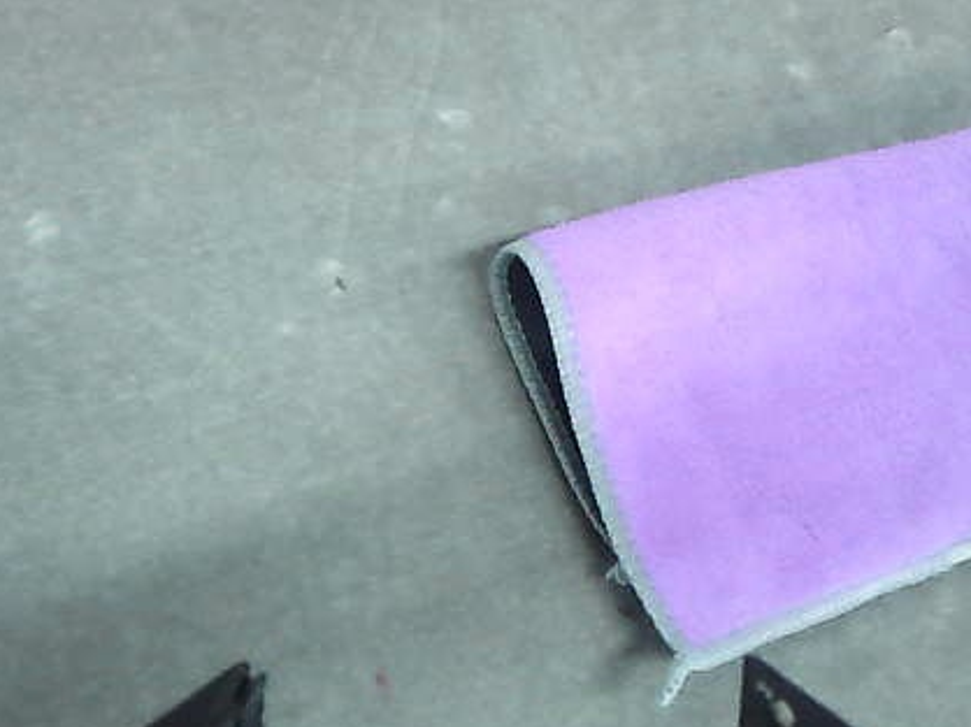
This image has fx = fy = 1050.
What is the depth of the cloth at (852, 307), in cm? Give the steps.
Real size ≈ 13.0 cm
Edges: (792, 171), (965, 559)
Size in the image = √((965 - 792)² + (559 - 171)²) = 425 px
Depth = focal length × real size / size in the image = 1050 × 13.0 / 425 = 32.1 cm
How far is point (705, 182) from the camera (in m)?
0.350
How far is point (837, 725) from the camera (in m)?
0.111
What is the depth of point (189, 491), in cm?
27.7
